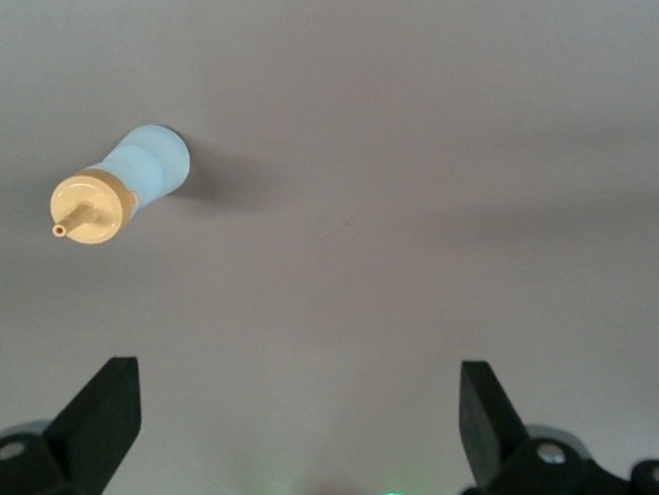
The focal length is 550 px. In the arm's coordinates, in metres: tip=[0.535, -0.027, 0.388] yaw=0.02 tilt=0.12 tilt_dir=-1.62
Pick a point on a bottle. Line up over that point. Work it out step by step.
Bottle: pixel (123, 185)
Going straight down, the gripper lands at: (327, 142)
Offset right in the image ≈ -0.148 m
Offset up in the image ≈ -0.005 m
Image right, in the arm's axes = (cos(yaw), sin(yaw)) = (cos(0.02), sin(0.02)) = (1.000, 0.020)
Image up, in the arm's axes = (-sin(yaw), cos(yaw)) = (-0.020, 1.000)
Move = offset right · image right + offset up · image up = -0.148 · (1.000, 0.020) + (-0.005) · (-0.020, 1.000) = (-0.148, -0.008) m
Goal = tip + move = (0.535, -0.027) + (-0.148, -0.008) = (0.387, -0.035) m
Length of the move = √((-0.148)² + (-0.008)²) = 0.148 m
Lined up already (within 0.02 m)? 0.148 ≥ 0.02, so no
